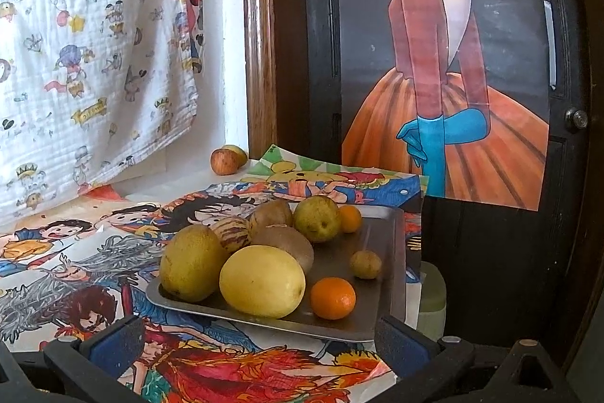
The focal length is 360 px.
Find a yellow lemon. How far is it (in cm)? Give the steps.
Position in the image: (261, 282)
Edges: (220, 270), (304, 291)
Size in pixels = sqrt((304 - 220)^2 + (291 - 270)^2) = 87 px
Real size ≈ 6.1 cm
Distance from the camera = focal length * real size / size in pixels = 360 * 6.1 / 87 = 25.2 cm
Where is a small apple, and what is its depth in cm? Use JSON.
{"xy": [225, 162], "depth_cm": 75.4}
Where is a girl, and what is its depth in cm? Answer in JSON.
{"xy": [446, 95], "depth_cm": 78.7}
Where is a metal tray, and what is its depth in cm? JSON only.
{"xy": [384, 233], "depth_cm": 39.9}
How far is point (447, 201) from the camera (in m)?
0.878
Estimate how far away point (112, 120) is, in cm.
53.2
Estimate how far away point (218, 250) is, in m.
0.283
